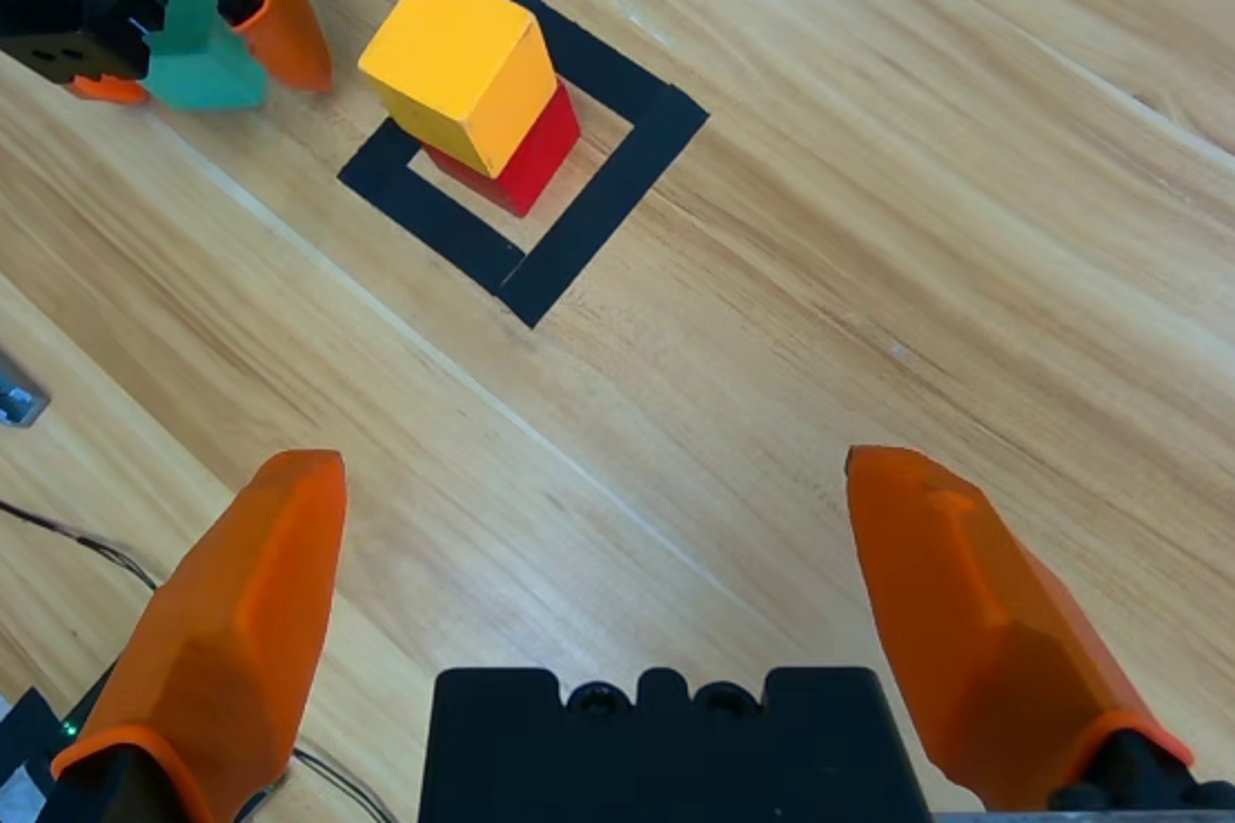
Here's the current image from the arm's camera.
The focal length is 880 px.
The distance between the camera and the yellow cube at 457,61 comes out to 249 mm.
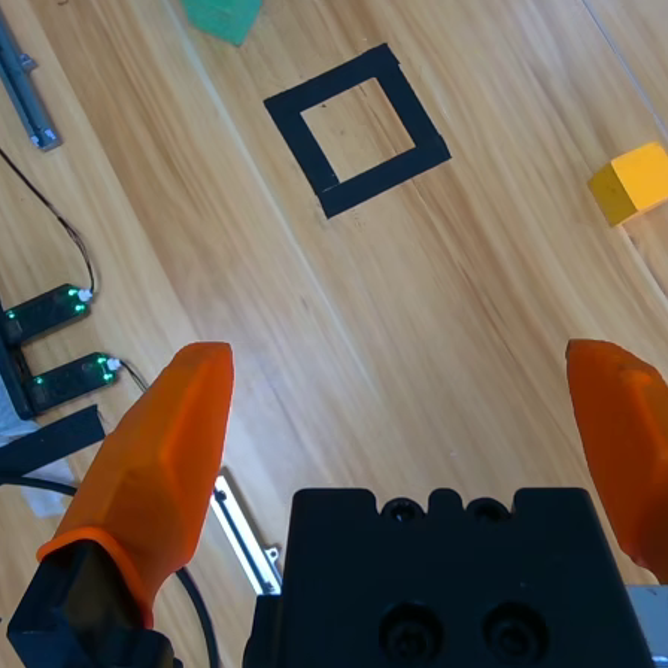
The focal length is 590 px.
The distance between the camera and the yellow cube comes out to 390 mm.
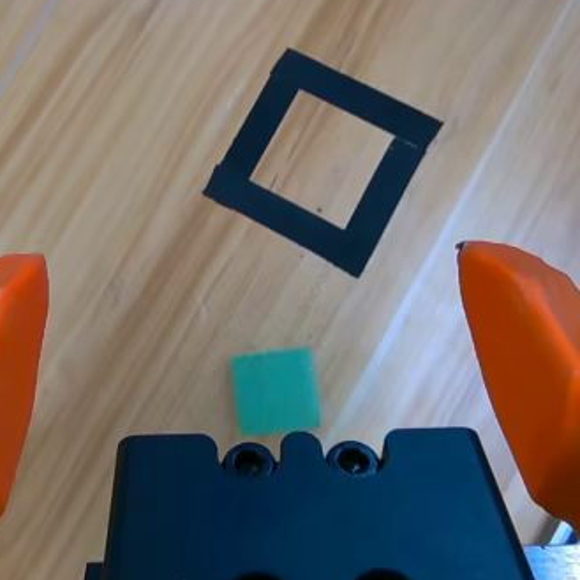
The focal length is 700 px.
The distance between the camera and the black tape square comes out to 391 mm.
